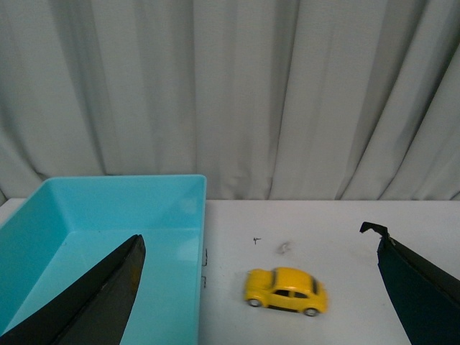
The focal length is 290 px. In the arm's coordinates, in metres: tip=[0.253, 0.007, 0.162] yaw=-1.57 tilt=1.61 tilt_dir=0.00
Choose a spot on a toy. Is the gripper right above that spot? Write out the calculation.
Toy: pixel (286, 290)
Where the gripper would land: below the picture
Offset right in the picture ≈ 0.067 m
Offset up in the picture ≈ 0.167 m
Picture right, in the arm's axes = (cos(yaw), sin(yaw)) = (cos(-1.57), sin(-1.57)) = (0.001, -1.000)
Picture up, in the arm's axes = (-sin(yaw), cos(yaw)) = (1.000, 0.001)
Move = offset right · picture right + offset up · picture up = 0.067 · (0.001, -1.000) + 0.167 · (1.000, 0.001) = (0.167, -0.067) m
Target = tip + move = (0.253, 0.007) + (0.167, -0.067) = (0.420, -0.060) m
Length of the move = √(0.167² + (-0.067)²) = 0.180 m
Lined up (within 0.02 m)? 0.180 ≥ 0.02, so no
